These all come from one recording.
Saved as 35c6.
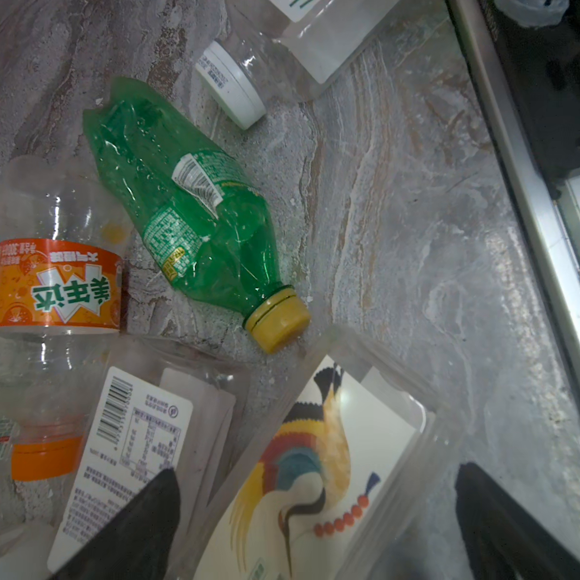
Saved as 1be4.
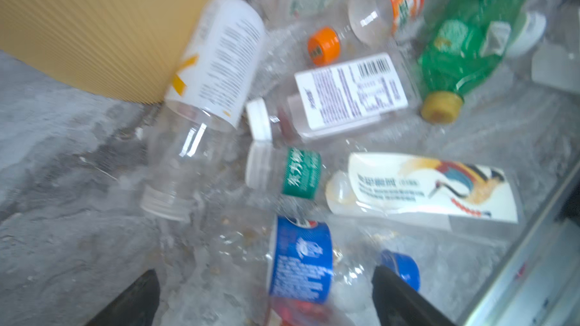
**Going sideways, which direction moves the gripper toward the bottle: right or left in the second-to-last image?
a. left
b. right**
a

